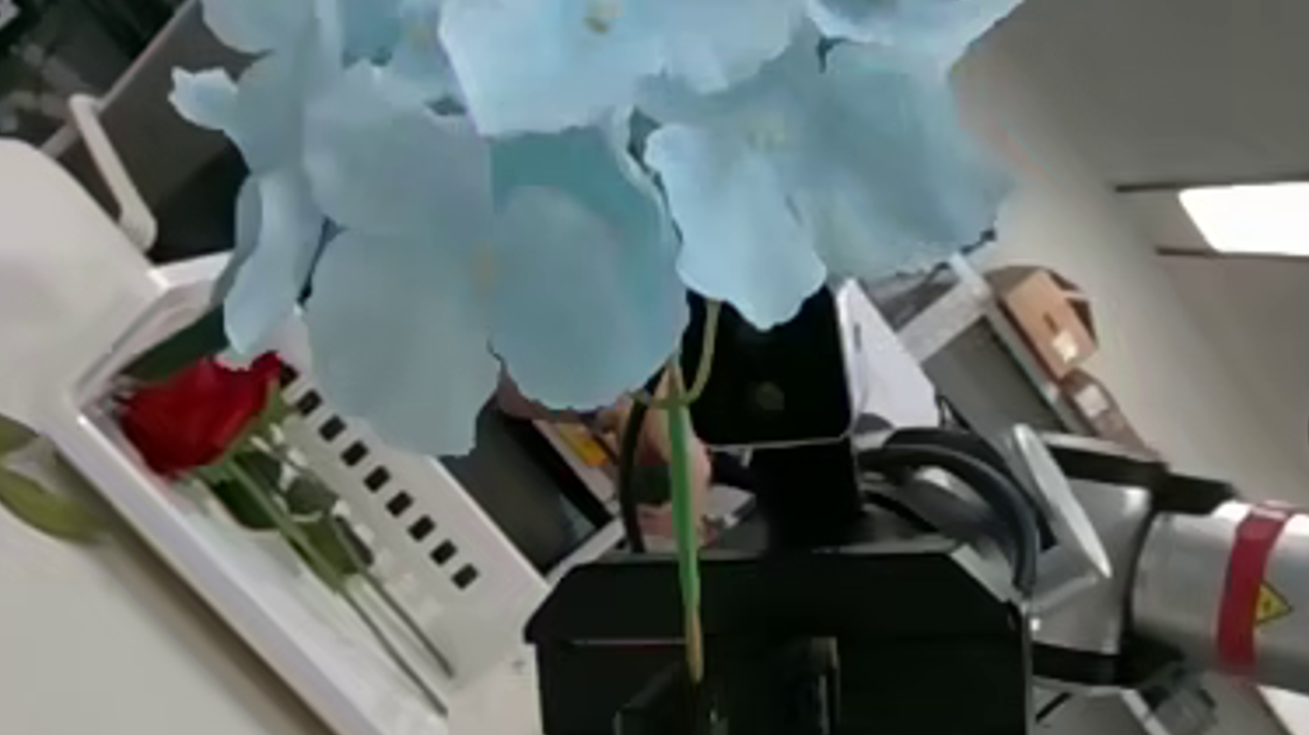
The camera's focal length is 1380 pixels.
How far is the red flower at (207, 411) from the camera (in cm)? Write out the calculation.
Physical size ≈ 5.7 cm
Edge pixels: (189, 367), (224, 451)
Size in pixels = √((224 − 189)² + (451 − 367)²) = 91 px
Depth = focal length × physical size / size in pixels = 1380 × 5.7 / 91 = 86.4 cm
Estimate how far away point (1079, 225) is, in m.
5.484
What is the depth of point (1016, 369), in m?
5.772
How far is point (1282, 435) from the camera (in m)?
5.600
